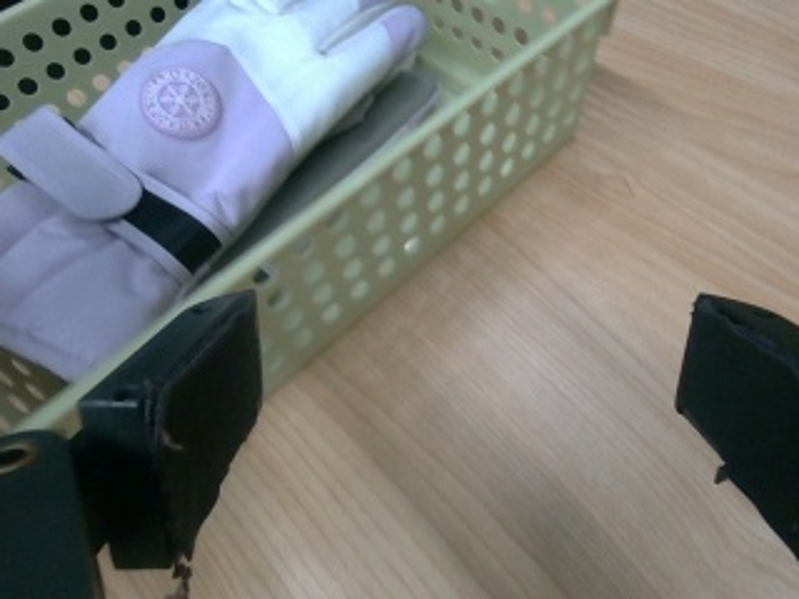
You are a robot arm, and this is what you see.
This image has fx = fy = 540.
- Suppose the image were accidentally flipped top-to-bottom. On which side of centre would the white-and-lavender glove then be, left or right?
- left
- To put the white-and-lavender glove at the image centre by turning the camera, should the camera turn left or right?
- left
